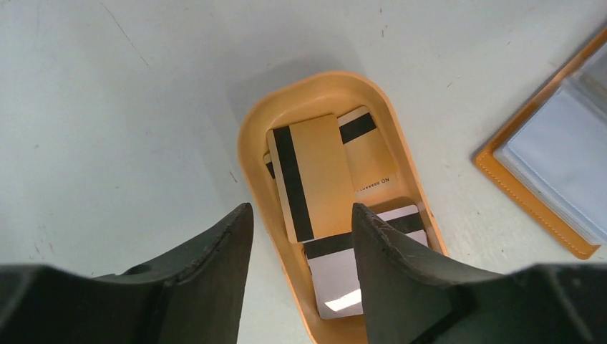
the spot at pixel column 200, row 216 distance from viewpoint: 251 millimetres.
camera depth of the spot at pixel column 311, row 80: 195 millimetres.
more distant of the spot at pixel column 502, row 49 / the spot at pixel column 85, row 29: The spot at pixel column 85, row 29.
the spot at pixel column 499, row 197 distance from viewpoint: 225 millimetres.
